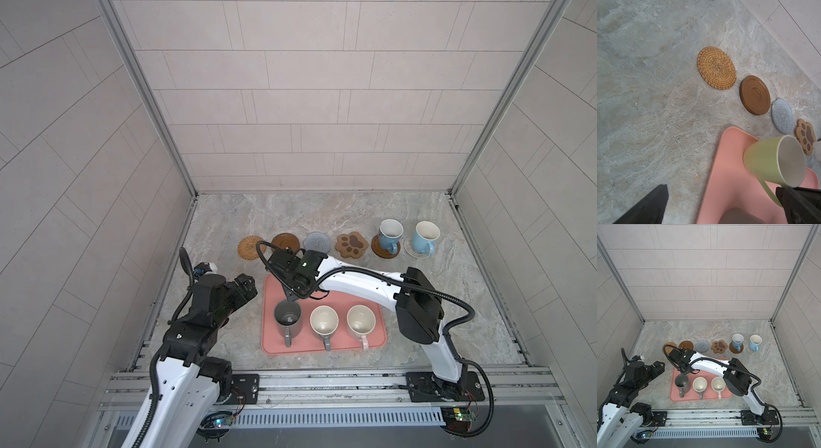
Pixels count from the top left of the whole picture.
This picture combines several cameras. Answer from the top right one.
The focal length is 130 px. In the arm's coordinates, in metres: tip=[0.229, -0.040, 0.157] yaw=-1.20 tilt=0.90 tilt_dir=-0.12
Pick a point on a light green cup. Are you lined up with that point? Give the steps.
Light green cup: at (765, 160)
Spot straight below the gripper: (679, 174)
Offset right in the image ≈ 0.133 m
Offset up in the image ≈ 0.019 m
Image right, in the arm's axes = (cos(yaw), sin(yaw)) = (cos(-1.20), sin(-1.20)) = (0.362, -0.932)
Image up, in the arm's axes = (-sin(yaw), cos(yaw)) = (0.932, 0.362)
Move = offset right * image right + offset up * image up = 0.133 * (0.362, -0.932) + 0.019 * (0.932, 0.362) = (0.066, -0.117) m
Target = tip + move = (0.229, -0.040) + (0.066, -0.117) = (0.295, -0.157) m
Length of the move = sqrt(0.066^2 + (-0.117)^2) = 0.134 m
Lined up (within 0.02 m)? 0.134 >= 0.02, so no
